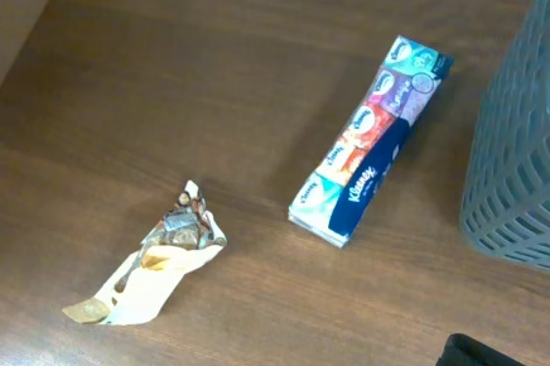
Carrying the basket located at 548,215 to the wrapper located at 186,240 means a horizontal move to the left in the frame.
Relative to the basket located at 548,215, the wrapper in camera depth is farther.
